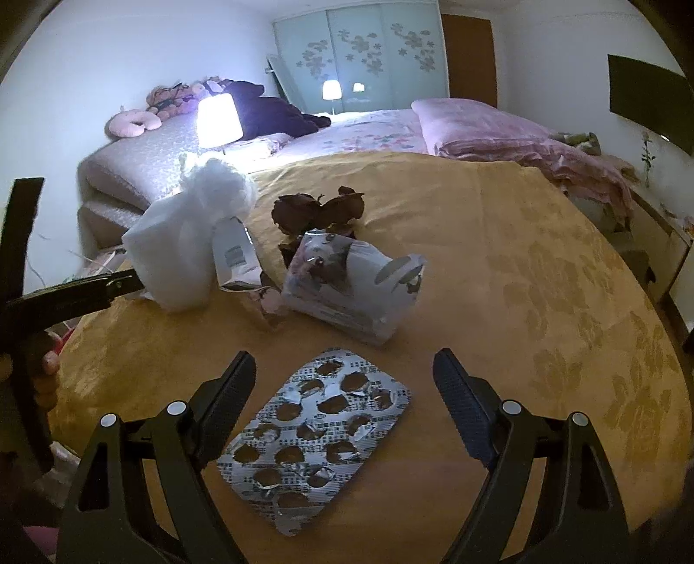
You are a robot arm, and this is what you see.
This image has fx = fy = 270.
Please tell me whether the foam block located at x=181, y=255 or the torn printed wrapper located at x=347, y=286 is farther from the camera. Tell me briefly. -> I'd go with the foam block.
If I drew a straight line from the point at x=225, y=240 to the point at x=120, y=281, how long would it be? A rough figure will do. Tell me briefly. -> It's about 4 inches.
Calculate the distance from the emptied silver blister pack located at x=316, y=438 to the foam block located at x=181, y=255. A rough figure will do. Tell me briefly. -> That's roughly 6 inches.
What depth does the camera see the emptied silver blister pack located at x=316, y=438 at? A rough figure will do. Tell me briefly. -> About 4 inches from the camera.
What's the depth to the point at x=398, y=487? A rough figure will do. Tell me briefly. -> It's roughly 4 inches from the lens.
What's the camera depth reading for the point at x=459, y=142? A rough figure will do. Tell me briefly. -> Roughly 25 inches from the viewpoint.
